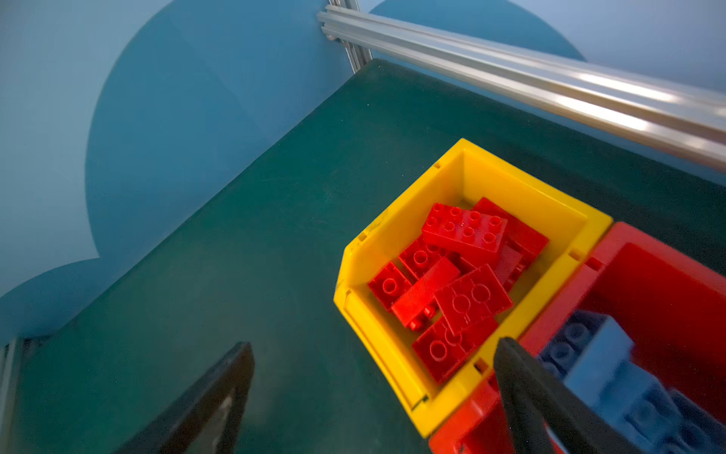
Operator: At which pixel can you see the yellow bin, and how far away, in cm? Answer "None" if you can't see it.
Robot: column 396, row 354, 19.7 centimeters
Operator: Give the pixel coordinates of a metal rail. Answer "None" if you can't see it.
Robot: column 550, row 86
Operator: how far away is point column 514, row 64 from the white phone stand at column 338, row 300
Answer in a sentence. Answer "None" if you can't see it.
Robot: None
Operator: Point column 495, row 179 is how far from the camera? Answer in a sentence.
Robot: It's roughly 22.1 centimeters from the lens.
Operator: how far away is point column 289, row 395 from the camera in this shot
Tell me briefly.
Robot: Around 24.4 centimeters.
